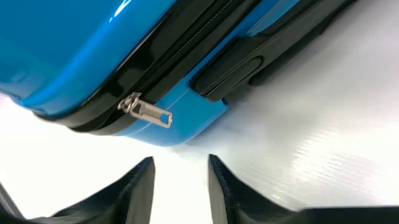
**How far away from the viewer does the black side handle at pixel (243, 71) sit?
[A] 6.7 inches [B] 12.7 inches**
A

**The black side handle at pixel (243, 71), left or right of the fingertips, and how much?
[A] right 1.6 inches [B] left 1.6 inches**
A

